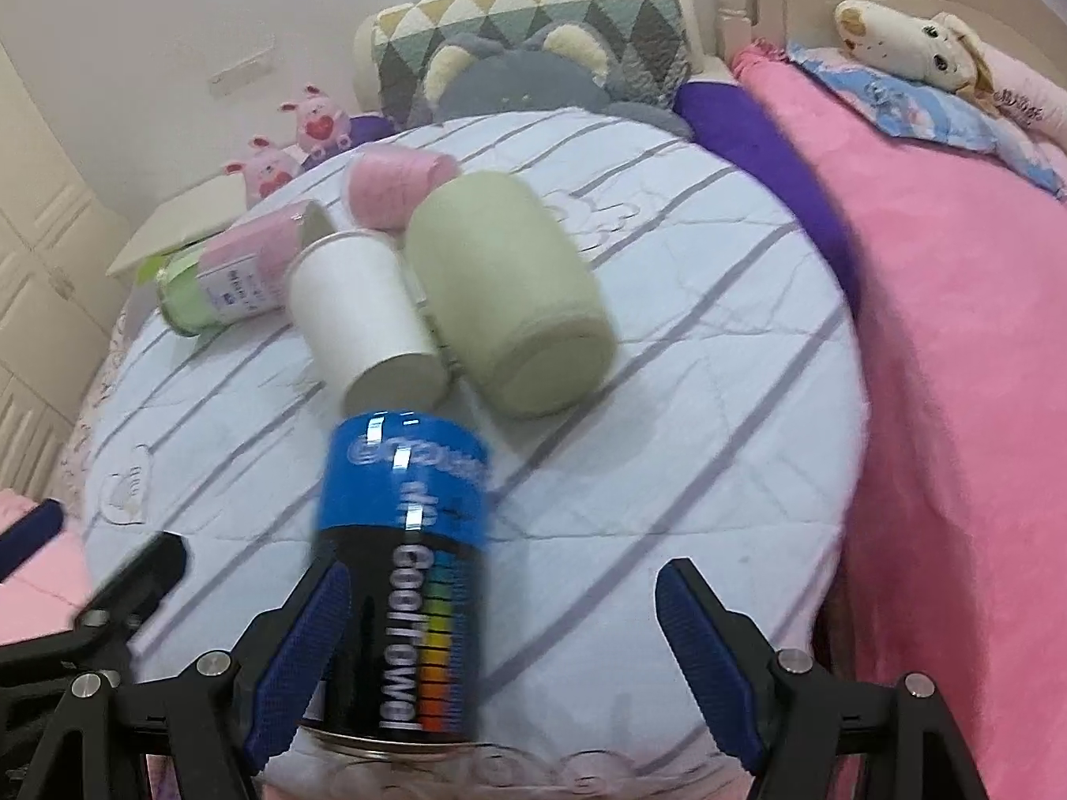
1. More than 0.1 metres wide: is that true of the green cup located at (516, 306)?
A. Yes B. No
B
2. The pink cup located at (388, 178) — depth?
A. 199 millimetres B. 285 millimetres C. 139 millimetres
B
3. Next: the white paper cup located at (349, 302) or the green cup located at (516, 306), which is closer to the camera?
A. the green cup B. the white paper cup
A
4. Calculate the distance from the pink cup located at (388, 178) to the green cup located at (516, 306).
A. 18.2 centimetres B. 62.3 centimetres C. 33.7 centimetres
A
